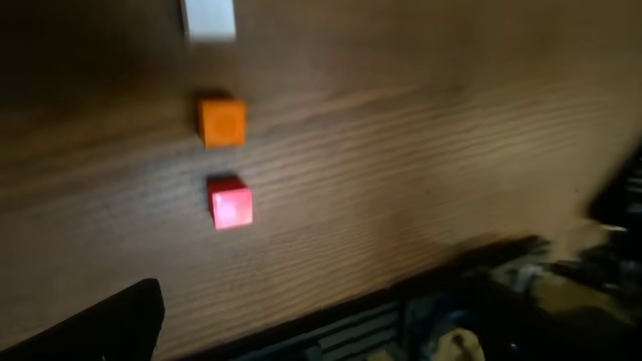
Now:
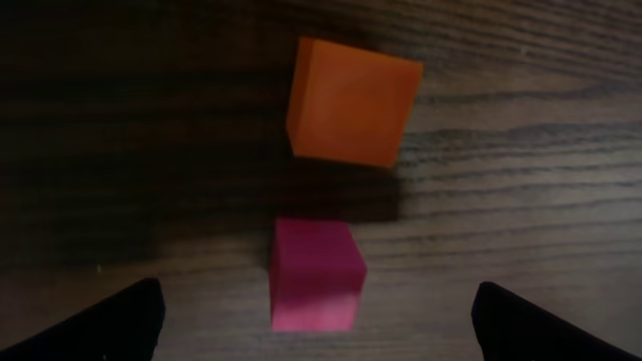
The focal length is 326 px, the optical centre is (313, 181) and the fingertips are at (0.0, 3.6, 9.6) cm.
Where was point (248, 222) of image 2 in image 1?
[193, 181]
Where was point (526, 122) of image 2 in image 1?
[310, 114]
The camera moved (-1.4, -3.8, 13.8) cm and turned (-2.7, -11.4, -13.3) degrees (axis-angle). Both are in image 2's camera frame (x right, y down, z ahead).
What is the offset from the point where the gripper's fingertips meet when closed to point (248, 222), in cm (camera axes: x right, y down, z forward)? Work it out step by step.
Match in image 1: (193, 181)
Lens distortion: small
With the camera's turn undone = (193, 181) rotated by (2.7, 11.4, 13.3) degrees = (266, 147)
Shift in y = 147 - 222 = -75 px
Pixels from centre = 147 - 181 = -34 px
Depth = (focal length × move down - pixels from centre × move ahead) / shift = (326 × (-3.8) - (-34) × 13.8) / (-75) = (-1238.8 - (-469.2)) / (-75) = -769.6 / (-75) = 10.3 cm
Right of the camera = (x - centre x) × depth / focal length = (248 - 313) × 10.3 / 326 = -2.1 cm
Down from the camera = (y - centre y) × depth / focal length = (222 - 181) × 10.3 / 326 = 1.3 cm
Offset = (right, down, depth) - fingertips = (-2.1, 1.3, 10.3) - (0.0, 3.6, 9.6) = (-2.1, -2.3, 0.7) cm
Between the fingers? maybe
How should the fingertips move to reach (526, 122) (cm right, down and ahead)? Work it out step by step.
Match in image 1: (310, 114)
Lens distortion: small
With the camera's turn undone = (310, 114) rotated by (2.7, 11.4, 13.3) degrees = (393, 105)
Shift in x = 393 - 526 = -133 px
Pixels from centre = 393 - 313 = 80 px
Depth = (focal length × move right - pixels from centre × move ahead) / shift = (326 × (-1.4) - 80 × 13.8) / (-133) = (-456.4 - 1104) / (-133) = -1560.4 / (-133) = 11.7 cm
Right of the camera = (x - centre x) × depth / focal length = (526 - 313) × 11.7 / 326 = 7.6 cm
Down from the camera = (y - centre y) × depth / focal length = (122 - 181) × 11.7 / 326 = -2.1 cm
Offset = (right, down, depth) - fingertips = (7.6, -2.1, 11.7) - (0.0, 3.6, 9.6) = (7.6, -5.7, 2.1) cm
Between the fingers? no
